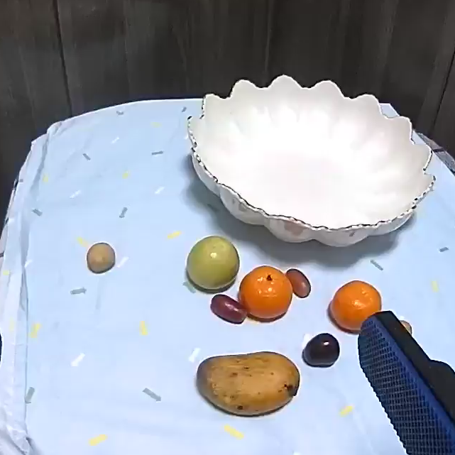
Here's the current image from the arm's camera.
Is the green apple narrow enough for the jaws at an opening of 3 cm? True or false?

False

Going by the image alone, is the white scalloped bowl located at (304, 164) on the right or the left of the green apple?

Right

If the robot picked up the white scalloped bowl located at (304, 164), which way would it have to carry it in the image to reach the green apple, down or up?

Down

